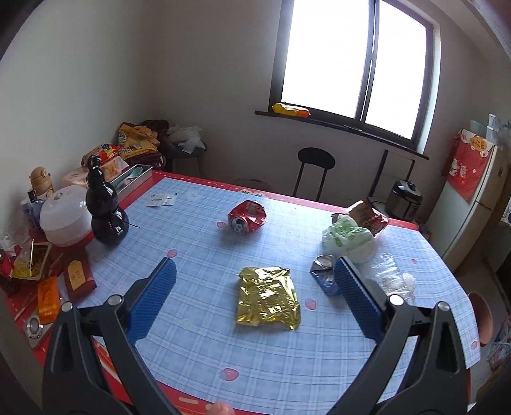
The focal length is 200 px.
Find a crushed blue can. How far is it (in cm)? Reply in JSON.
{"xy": [324, 275], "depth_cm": 40.3}
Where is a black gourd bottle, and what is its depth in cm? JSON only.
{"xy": [107, 210], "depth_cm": 34.5}
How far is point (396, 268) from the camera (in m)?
0.347
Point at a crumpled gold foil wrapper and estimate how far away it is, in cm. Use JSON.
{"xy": [267, 298], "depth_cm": 32.8}
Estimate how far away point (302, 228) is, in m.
0.548
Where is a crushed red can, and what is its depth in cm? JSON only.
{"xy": [247, 217], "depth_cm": 47.7}
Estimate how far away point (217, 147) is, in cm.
134.2
